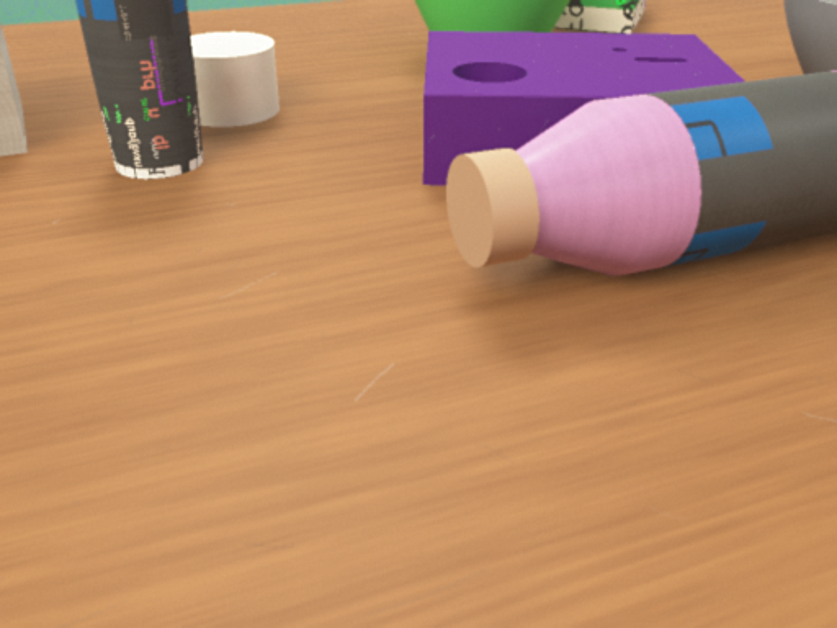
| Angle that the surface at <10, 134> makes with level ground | 90 deg |
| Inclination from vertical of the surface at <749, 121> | 55 deg |
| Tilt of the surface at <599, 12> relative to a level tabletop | 90 deg |
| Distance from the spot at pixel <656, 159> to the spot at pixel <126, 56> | 17.7 centimeters |
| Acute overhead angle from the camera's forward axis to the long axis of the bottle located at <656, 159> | 69 deg |
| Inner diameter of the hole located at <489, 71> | 2.8 centimeters |
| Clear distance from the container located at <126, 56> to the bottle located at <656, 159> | 11.7 centimeters |
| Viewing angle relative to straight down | 58 deg |
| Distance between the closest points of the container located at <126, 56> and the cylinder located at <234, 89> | 2.5 centimeters |
